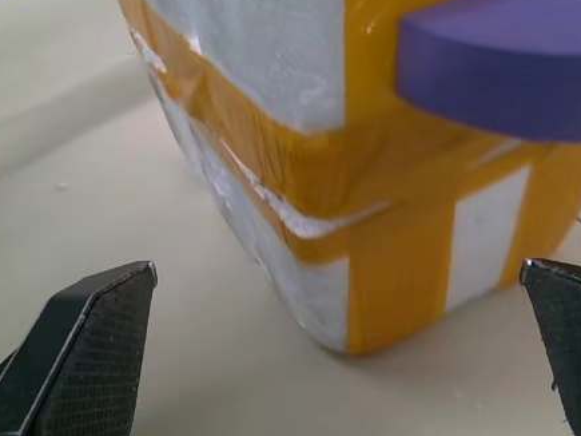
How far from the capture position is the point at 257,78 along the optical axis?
0.15 meters

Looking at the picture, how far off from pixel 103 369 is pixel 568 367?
0.242 feet

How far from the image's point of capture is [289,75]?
13.5 centimetres

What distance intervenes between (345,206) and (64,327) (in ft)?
0.38

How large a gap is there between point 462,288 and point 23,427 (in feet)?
0.75

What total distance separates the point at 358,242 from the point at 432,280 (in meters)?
0.06

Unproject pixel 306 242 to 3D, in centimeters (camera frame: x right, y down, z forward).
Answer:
(0.5, 0.9, 18.3)

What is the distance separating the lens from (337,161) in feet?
0.50

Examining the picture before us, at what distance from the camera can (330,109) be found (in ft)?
0.45

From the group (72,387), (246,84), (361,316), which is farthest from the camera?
(361,316)

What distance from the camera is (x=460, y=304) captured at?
26.4 centimetres

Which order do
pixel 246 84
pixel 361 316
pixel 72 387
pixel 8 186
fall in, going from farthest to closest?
pixel 8 186, pixel 361 316, pixel 246 84, pixel 72 387

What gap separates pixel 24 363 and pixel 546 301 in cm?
8.5

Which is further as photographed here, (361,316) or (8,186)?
(8,186)

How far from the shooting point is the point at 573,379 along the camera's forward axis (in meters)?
0.09

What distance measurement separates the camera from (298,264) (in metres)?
0.20

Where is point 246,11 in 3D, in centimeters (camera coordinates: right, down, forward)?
(-1.1, -5.2, 13.6)

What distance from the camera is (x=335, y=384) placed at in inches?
10.31

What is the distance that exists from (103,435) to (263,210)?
0.488 ft

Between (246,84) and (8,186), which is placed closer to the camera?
(246,84)

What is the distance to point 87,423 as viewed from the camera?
65 millimetres

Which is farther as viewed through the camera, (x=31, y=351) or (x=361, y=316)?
(x=361, y=316)

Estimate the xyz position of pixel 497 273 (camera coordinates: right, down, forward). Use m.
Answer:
(0.100, 0.027, 0.260)
